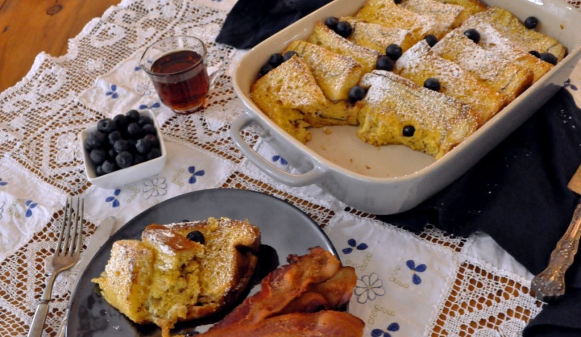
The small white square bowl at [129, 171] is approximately 7.7 cm in width.
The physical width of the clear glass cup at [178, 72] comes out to 5.9 cm.
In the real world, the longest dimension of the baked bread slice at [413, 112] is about 10.3 cm.
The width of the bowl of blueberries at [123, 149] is 7.7 cm.
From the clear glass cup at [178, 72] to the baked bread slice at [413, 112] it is 23.7 cm.
